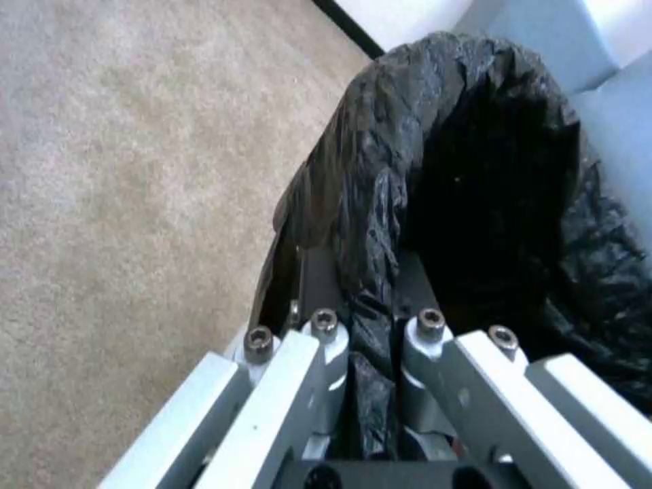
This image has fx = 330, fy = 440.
**Question:** how much behind the point at (x=315, y=77) is the point at (x=593, y=36)
[centimeters] A rough figure will do.
**Answer:** 23cm

**Question:** I want to know how far the point at (x=546, y=128) is from the camera. [centimeters] A rough figure will do.
**Answer:** 18cm

**Question:** I want to know how far the point at (x=322, y=238) is from the camera. [centimeters] A rough figure will do.
**Answer:** 12cm

**Question:** What's the straight distance from the point at (x=356, y=355) over to the point at (x=322, y=238) (centimeters)? A rough figure will do.
**Answer:** 4cm

**Question:** How much further away from here is the point at (x=525, y=21) than the point at (x=439, y=45) (centimeters)? A rough figure will do.
**Answer:** 101cm

**Question:** How far does the point at (x=356, y=355) lie from the point of view of this shot (centimeters)? A rough figure will do.
**Answer:** 9cm

